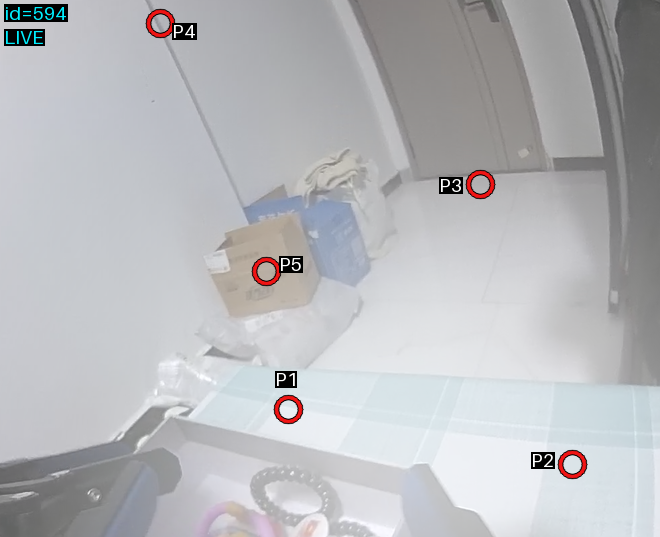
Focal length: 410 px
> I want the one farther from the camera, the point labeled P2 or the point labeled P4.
the point labeled P4
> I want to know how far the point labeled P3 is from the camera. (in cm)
216.2 cm
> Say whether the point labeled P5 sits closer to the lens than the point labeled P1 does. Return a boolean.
false
